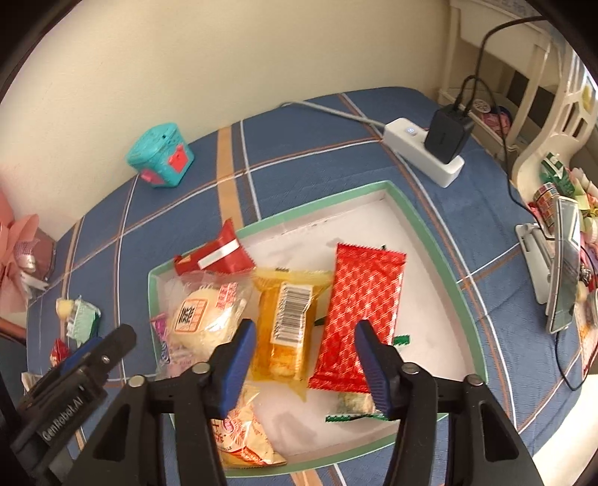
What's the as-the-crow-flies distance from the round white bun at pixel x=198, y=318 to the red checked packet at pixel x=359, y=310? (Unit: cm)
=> It comes to 12.1 cm.
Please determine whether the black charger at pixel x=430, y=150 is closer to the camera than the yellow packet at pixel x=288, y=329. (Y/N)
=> N.
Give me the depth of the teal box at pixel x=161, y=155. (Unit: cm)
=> Its depth is about 25.7 cm.
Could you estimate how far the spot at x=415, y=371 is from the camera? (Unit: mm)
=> Roughly 70 mm.
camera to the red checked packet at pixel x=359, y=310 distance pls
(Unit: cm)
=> Roughly 17.1 cm.
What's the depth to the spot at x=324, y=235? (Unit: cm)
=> It's about 24.1 cm away.
